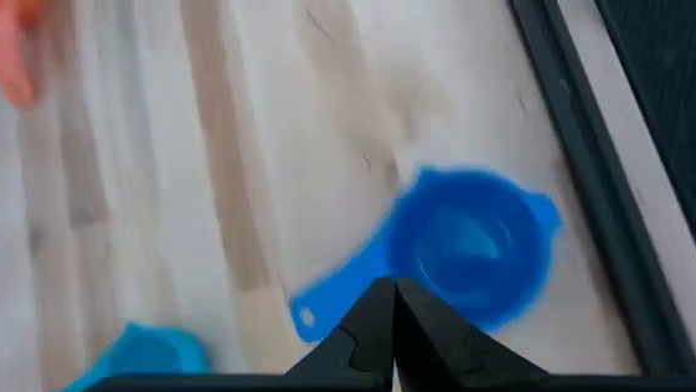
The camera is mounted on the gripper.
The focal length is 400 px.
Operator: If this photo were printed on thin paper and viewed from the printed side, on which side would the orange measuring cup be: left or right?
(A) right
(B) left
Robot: (B) left
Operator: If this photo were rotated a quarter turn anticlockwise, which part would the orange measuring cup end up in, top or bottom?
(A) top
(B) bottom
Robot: (B) bottom
